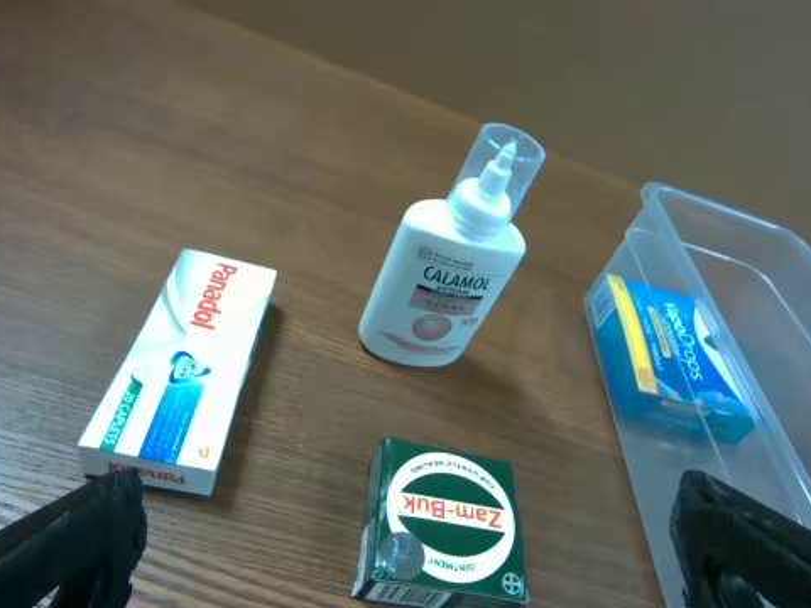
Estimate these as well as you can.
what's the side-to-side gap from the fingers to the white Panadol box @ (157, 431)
9.9cm left.
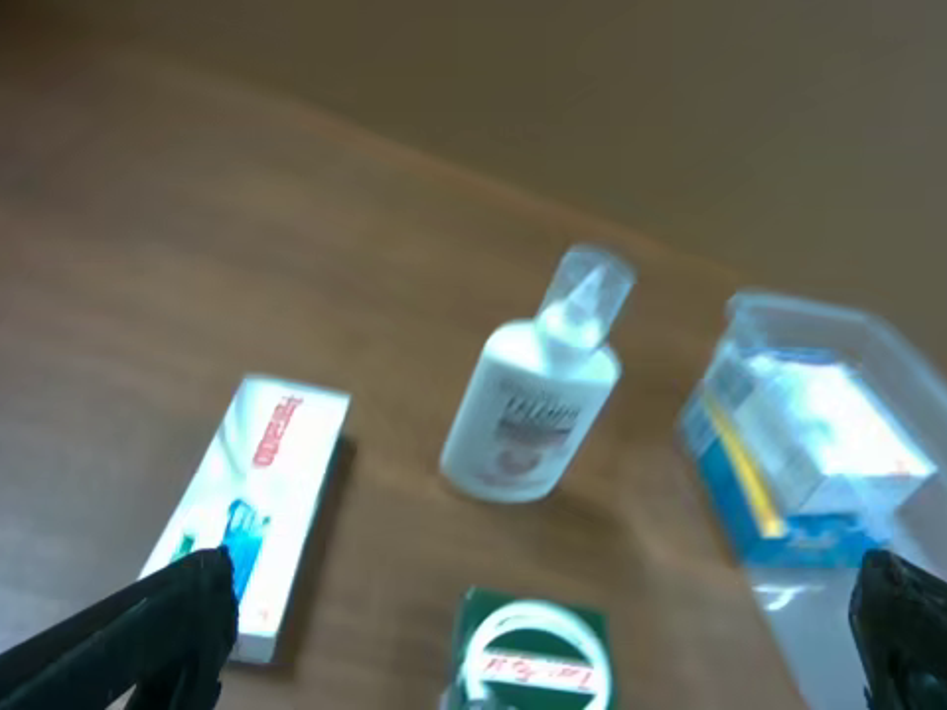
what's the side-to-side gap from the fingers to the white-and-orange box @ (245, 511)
11.8cm left.
